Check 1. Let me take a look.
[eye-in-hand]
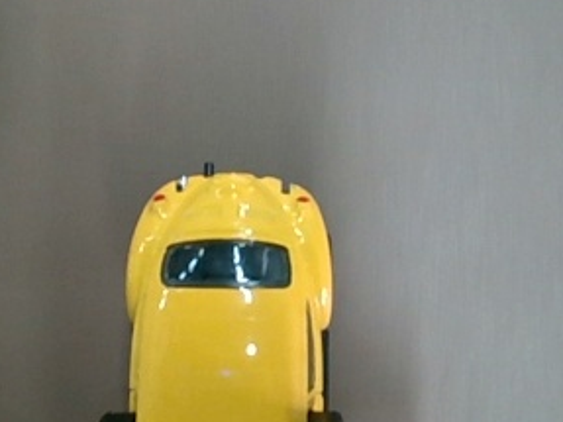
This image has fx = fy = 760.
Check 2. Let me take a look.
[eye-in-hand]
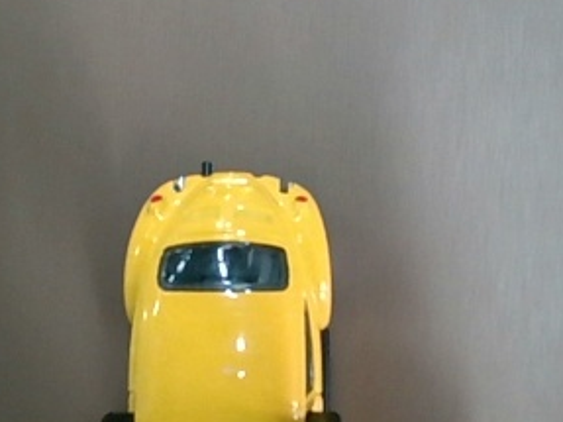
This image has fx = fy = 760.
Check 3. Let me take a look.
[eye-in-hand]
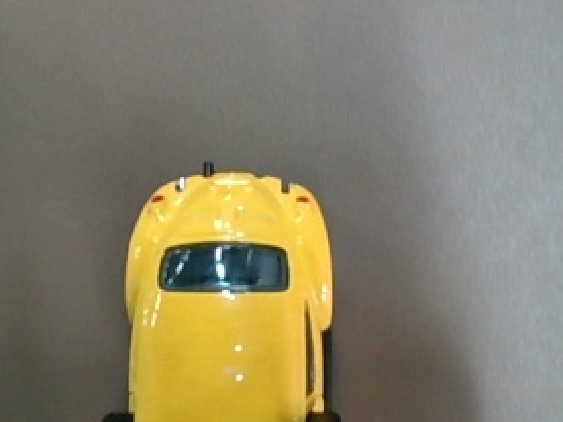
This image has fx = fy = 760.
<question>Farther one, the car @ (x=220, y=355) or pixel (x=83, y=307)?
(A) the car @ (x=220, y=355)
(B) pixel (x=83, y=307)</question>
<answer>B</answer>
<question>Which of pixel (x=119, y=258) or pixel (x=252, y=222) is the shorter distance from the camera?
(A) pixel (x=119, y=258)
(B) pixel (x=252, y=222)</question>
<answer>B</answer>
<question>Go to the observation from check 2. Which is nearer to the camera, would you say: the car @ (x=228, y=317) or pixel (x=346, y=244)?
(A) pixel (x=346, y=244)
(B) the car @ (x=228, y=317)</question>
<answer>B</answer>
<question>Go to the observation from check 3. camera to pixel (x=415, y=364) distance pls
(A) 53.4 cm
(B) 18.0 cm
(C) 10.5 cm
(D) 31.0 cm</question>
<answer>B</answer>
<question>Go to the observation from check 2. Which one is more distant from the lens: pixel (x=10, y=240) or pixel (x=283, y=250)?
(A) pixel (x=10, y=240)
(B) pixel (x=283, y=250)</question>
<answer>A</answer>
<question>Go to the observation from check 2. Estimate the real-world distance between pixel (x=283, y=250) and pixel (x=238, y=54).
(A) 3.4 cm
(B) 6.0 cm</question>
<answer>B</answer>
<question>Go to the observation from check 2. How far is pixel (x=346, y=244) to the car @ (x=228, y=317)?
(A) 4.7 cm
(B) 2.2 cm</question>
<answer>A</answer>
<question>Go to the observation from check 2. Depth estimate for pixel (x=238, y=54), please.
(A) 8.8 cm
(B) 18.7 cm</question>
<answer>B</answer>
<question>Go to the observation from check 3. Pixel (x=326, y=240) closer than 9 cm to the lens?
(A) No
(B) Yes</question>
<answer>A</answer>
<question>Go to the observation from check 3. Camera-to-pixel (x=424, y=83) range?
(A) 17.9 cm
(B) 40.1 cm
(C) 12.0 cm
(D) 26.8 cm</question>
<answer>A</answer>
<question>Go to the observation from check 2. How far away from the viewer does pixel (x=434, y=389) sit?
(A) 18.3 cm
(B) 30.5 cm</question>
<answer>A</answer>
